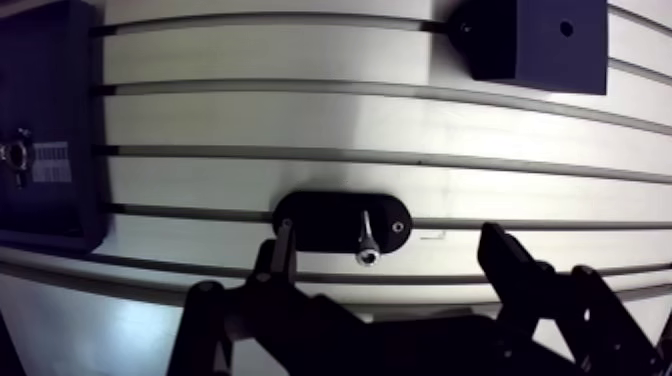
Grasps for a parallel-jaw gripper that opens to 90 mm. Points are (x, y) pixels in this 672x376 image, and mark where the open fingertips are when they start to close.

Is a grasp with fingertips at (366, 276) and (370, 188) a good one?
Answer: Yes

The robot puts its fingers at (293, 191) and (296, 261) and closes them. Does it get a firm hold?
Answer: No

